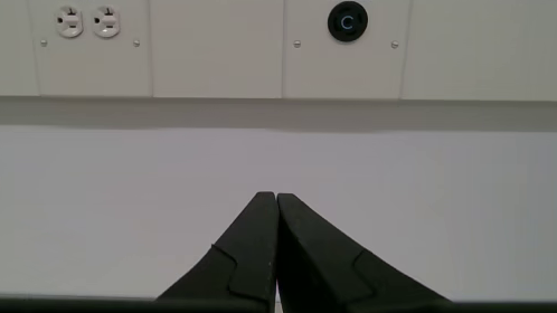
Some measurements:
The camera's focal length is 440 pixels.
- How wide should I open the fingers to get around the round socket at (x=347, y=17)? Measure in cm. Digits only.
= 3.8
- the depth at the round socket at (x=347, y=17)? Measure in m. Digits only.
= 0.419
